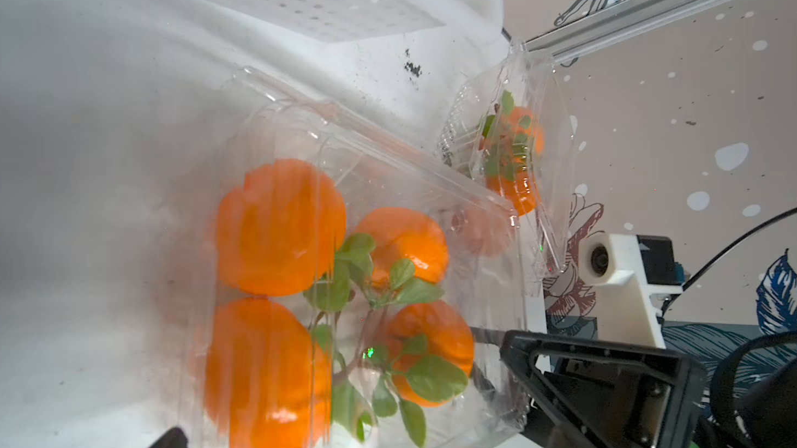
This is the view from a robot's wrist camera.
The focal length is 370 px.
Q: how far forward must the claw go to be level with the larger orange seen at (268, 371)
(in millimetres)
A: 34 millimetres
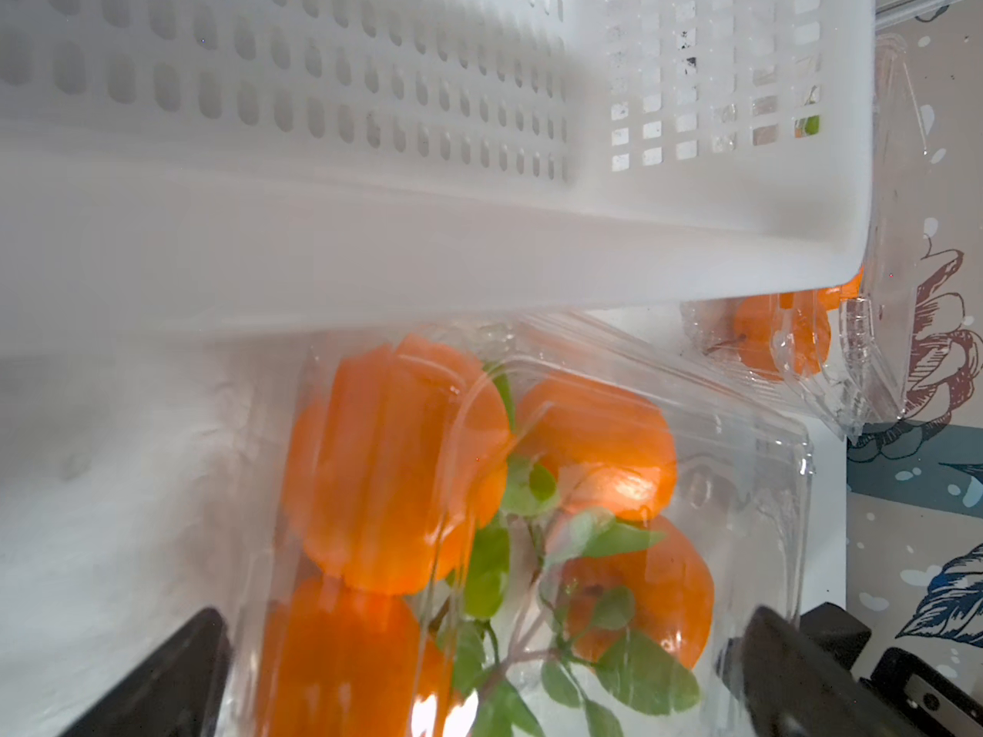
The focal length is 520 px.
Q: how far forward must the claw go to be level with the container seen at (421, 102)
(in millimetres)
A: 138 millimetres
